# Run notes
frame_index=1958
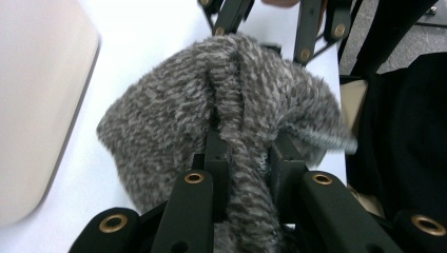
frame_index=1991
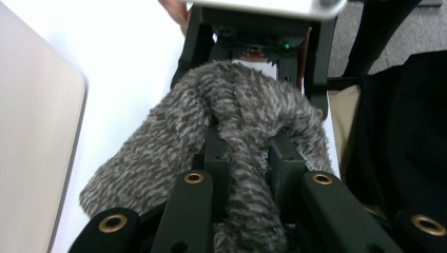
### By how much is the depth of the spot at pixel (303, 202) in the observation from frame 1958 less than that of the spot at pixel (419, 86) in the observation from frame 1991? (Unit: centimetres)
26.7

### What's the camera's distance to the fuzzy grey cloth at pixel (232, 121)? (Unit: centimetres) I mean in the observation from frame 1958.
8.5

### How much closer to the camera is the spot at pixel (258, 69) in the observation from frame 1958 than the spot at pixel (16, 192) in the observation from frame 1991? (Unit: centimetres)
11.9

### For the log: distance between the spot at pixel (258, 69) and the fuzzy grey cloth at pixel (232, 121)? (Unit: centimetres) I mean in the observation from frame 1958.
2.1

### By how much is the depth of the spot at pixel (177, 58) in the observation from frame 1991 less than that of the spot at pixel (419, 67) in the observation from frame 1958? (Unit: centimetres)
5.2

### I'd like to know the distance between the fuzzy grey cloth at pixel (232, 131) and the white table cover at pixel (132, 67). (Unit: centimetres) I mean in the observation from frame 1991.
27.2

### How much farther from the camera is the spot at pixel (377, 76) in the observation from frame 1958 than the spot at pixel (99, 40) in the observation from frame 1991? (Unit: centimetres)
8.5

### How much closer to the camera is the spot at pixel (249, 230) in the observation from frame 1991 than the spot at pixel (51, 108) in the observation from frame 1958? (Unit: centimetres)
15.7

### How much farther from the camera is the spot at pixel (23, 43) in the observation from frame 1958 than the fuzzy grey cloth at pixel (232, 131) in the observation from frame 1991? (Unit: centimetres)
10.9

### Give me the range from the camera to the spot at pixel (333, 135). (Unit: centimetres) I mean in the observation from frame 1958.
9.5

